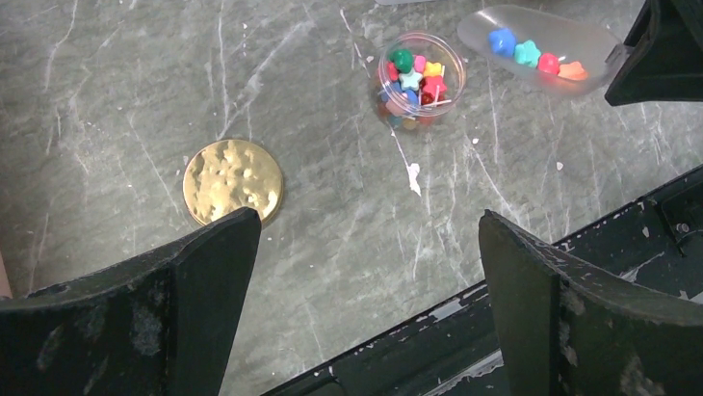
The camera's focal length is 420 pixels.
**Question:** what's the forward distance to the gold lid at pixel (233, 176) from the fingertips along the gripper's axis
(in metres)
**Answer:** Around 0.141 metres

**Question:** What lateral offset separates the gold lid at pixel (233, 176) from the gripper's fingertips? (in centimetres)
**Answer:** Left by 12.7 centimetres

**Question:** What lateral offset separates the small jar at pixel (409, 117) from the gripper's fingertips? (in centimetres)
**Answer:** Right by 2.9 centimetres

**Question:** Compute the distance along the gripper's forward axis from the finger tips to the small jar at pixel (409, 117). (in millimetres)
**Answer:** Around 214 millimetres

